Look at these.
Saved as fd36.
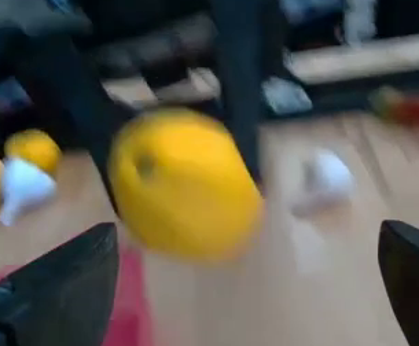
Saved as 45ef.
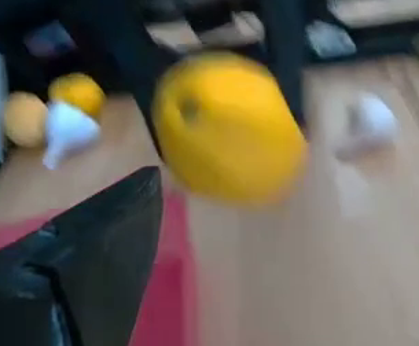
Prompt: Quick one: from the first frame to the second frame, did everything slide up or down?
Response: Up.

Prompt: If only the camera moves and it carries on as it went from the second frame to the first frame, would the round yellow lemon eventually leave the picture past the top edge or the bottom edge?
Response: The bottom edge.

